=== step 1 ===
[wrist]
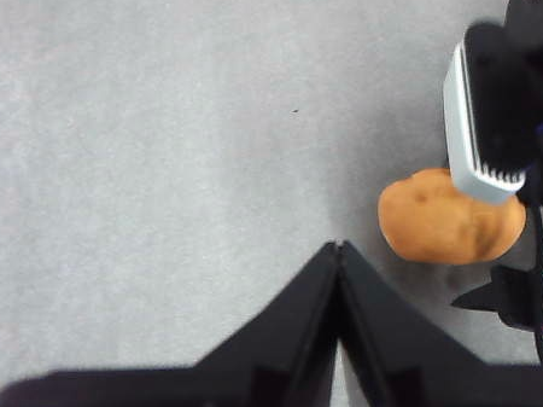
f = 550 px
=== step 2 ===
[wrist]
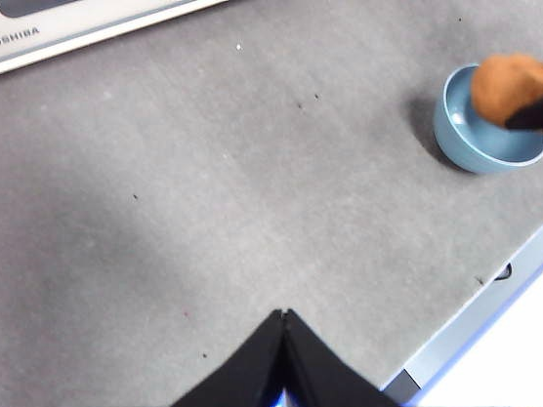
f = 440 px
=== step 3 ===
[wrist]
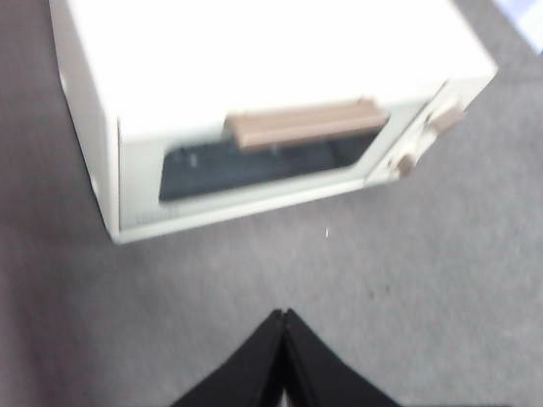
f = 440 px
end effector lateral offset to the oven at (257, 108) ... Left 0.8 in
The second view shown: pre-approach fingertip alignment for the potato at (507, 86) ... Right 6.8 in and up 2.3 in
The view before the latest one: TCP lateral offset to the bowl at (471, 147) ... Right 7.1 in
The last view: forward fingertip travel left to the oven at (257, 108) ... 9.2 in
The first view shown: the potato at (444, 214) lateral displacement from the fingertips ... Right 2.6 in
